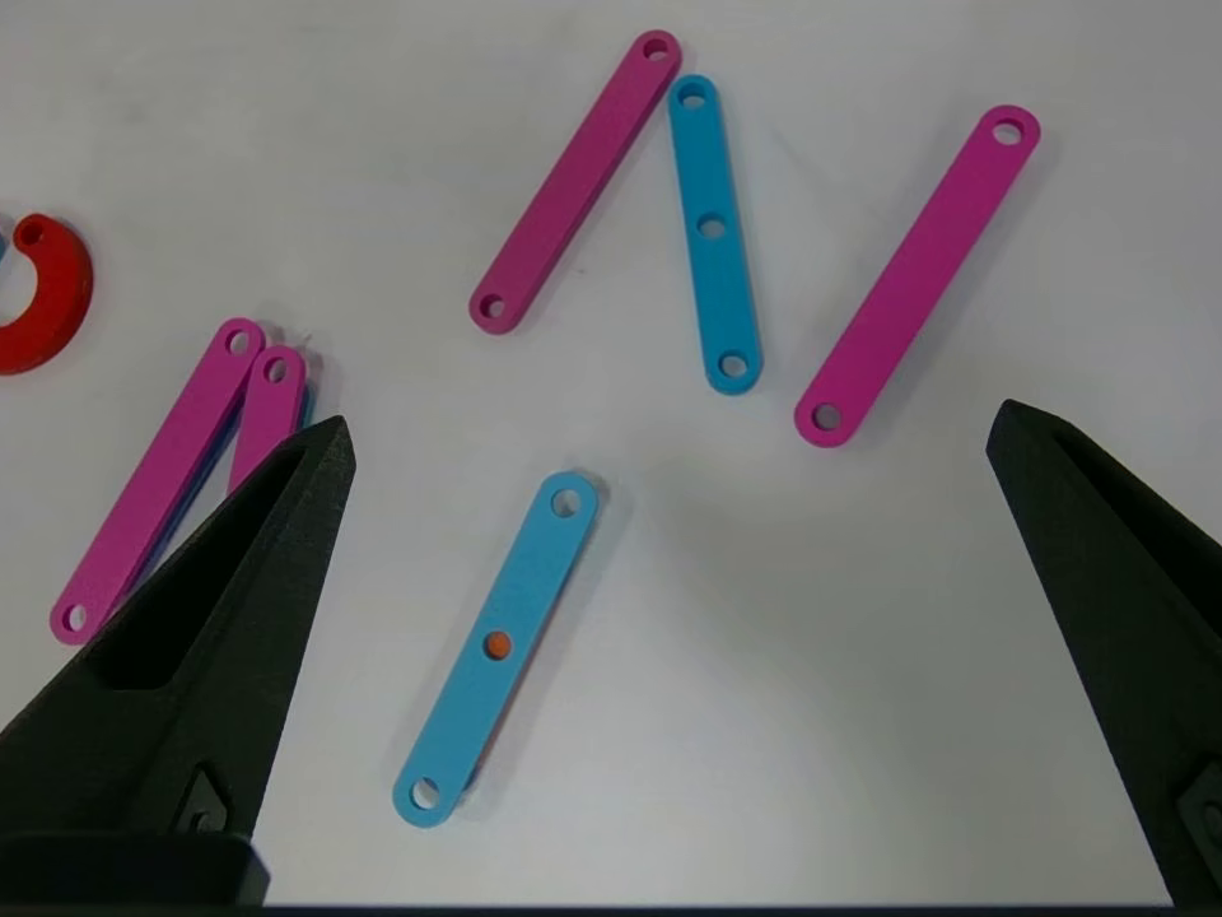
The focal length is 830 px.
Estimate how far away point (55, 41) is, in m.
0.353
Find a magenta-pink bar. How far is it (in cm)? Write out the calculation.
Pixel: (191, 428)
Edges: (65, 642), (254, 323)
Apparent size = √((254 - 65)² + (642 - 323)²) = 371 px
True size ≈ 12.9 cm
Distance from the camera = focal length · true size / apparent size = 830 · 12.9 / 371 = 28.9 cm
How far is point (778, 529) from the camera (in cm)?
26.6
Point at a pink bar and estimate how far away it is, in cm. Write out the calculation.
Pixel: (978, 180)
Edges: (810, 443), (1024, 109)
Apparent size = √((1024 - 810)² + (443 - 109)²) = 397 px
True size ≈ 13.0 cm
Distance from the camera = focal length · true size / apparent size = 830 · 13.0 / 397 = 27.2 cm
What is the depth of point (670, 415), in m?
0.279
